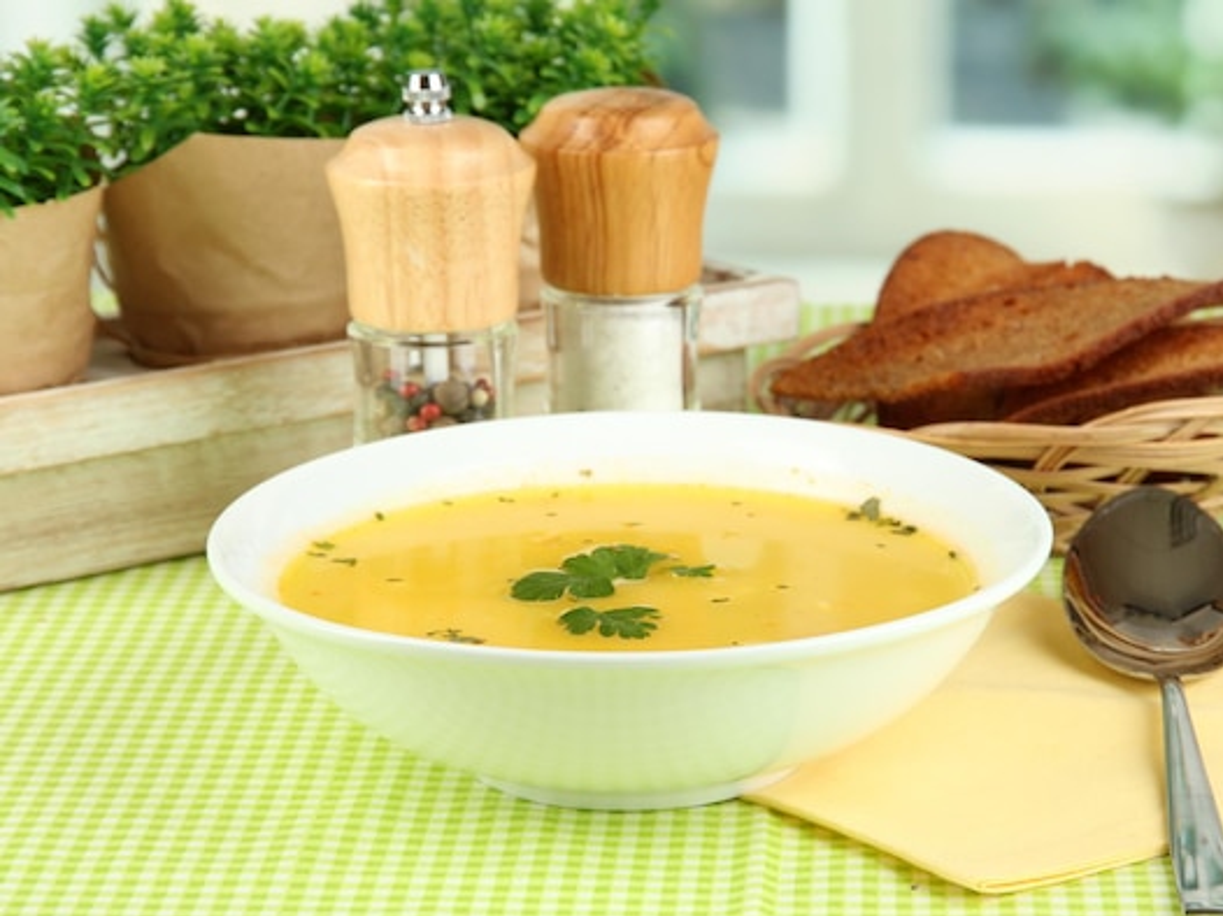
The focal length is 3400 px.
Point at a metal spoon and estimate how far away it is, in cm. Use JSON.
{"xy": [1166, 638], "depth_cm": 86.8}
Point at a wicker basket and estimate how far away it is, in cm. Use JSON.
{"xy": [1105, 442], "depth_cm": 93.9}
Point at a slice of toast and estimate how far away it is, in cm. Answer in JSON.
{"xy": [1047, 331], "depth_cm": 100.3}
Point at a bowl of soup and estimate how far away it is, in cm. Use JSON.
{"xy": [626, 594], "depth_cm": 81.8}
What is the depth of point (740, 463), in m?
0.898
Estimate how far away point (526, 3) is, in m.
1.059
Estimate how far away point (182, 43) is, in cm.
99.0
